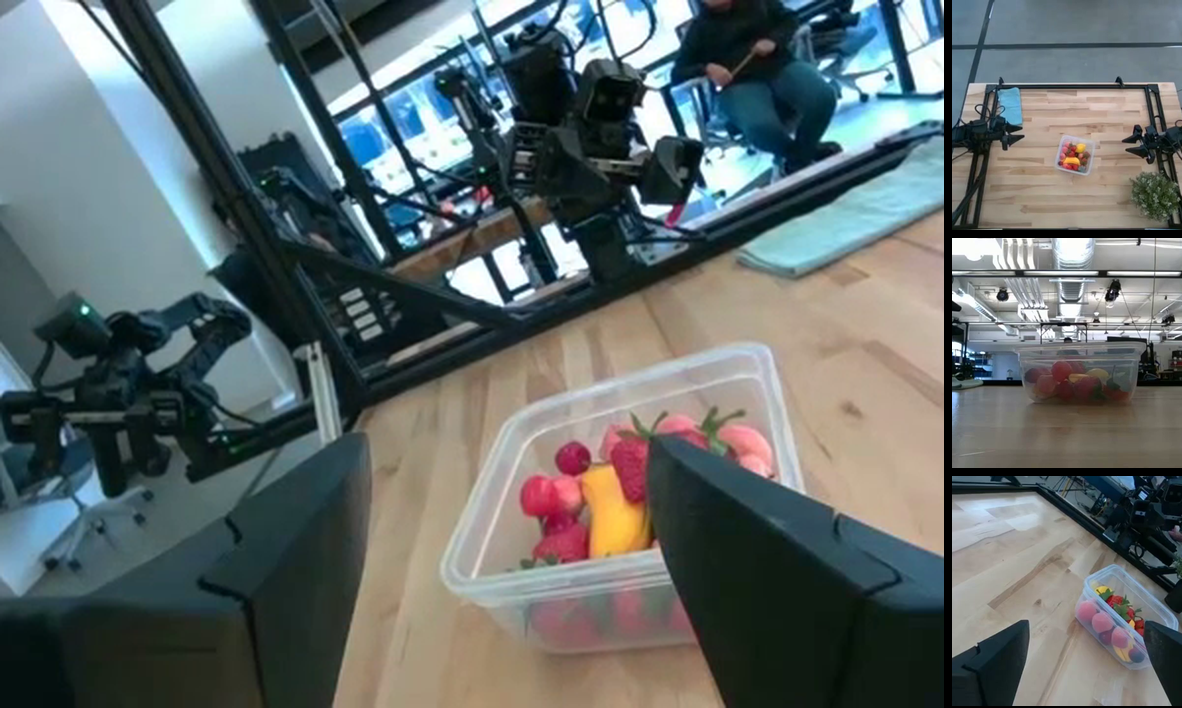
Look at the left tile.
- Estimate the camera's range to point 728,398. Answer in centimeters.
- 38.7 cm
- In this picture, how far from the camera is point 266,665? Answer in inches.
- 2.4 in
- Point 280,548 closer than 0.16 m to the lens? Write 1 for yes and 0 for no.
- 1
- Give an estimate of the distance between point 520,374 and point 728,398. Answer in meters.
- 0.301 m
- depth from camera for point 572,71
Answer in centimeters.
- 57.8 cm
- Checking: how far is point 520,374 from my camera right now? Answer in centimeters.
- 66.9 cm
